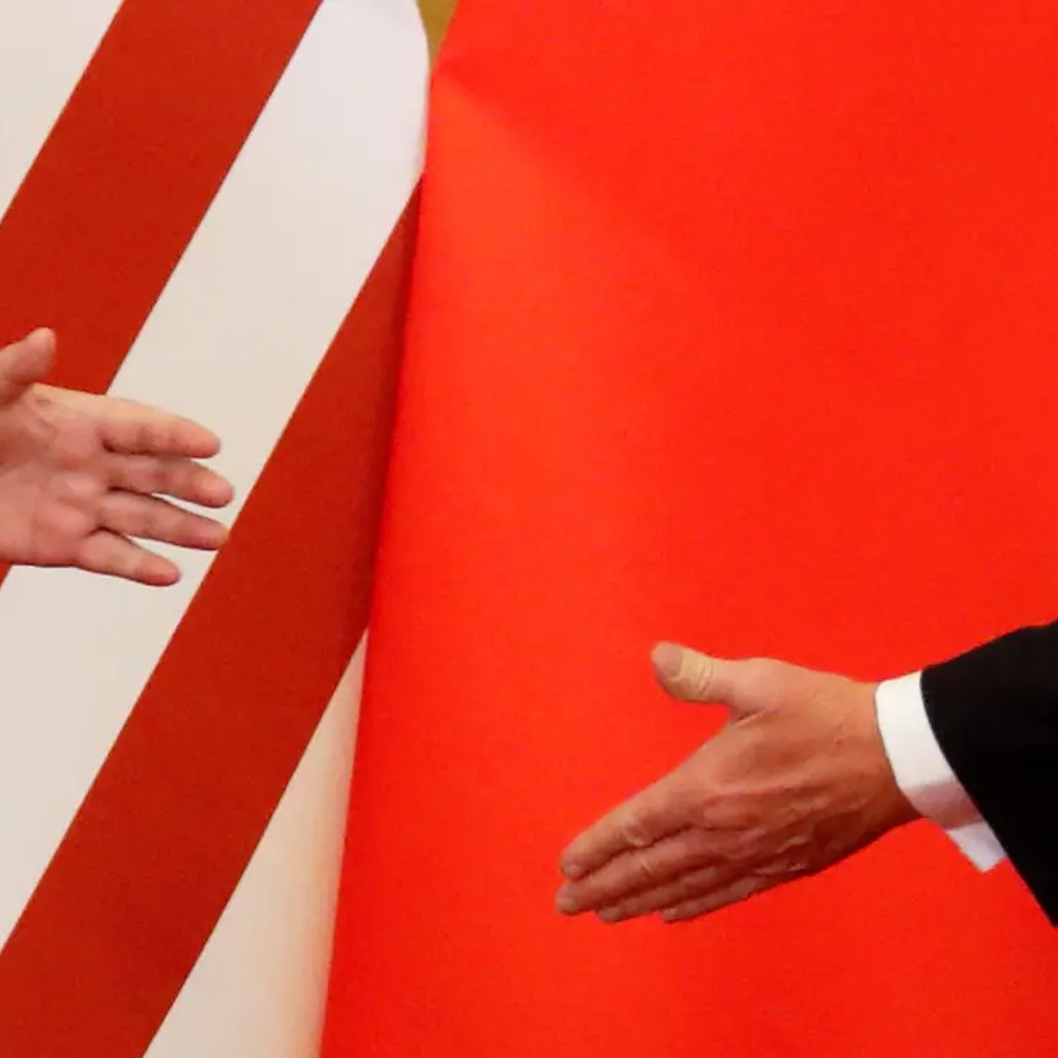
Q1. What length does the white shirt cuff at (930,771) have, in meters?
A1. 0.10 m

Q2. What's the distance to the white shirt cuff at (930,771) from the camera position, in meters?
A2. 1.20 m

